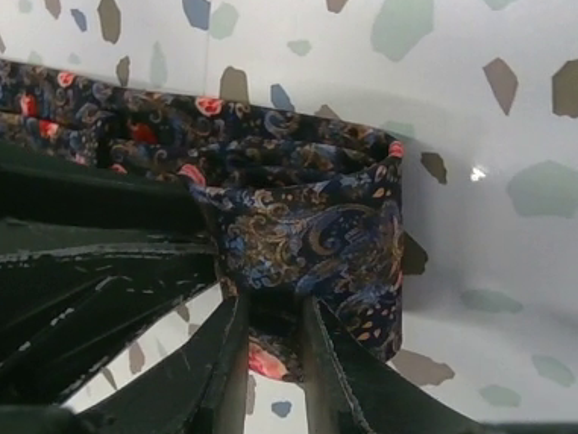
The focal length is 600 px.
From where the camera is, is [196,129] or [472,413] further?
[196,129]

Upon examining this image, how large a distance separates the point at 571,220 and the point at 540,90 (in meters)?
0.033

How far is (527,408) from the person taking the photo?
0.167m

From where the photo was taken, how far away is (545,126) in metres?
0.147

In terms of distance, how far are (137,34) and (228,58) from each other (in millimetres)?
48

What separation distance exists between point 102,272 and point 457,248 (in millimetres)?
98

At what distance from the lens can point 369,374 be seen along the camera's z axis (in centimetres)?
9.3

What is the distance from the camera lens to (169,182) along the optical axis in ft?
0.638

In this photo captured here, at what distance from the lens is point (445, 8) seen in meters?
0.155

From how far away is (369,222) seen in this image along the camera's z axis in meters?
0.147

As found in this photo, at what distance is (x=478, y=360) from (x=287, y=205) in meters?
0.078

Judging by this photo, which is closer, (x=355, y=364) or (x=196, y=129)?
(x=355, y=364)

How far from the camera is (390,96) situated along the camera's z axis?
0.170m

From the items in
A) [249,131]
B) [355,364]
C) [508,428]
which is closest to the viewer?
[508,428]

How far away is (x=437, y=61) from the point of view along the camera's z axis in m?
0.159

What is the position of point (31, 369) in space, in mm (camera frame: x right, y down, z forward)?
(-73, 43, 165)

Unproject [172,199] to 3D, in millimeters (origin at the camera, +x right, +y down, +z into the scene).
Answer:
(-38, -5, 192)

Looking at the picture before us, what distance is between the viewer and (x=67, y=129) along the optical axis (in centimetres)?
25.4

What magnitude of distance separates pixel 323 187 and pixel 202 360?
0.186 ft

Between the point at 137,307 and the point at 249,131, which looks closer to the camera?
the point at 137,307

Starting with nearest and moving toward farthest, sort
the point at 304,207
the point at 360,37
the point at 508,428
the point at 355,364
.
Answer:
the point at 508,428 < the point at 355,364 < the point at 304,207 < the point at 360,37

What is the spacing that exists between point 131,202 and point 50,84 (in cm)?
11.2

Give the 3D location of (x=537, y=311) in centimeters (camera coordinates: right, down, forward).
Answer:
(6.6, 2.5, 15.8)
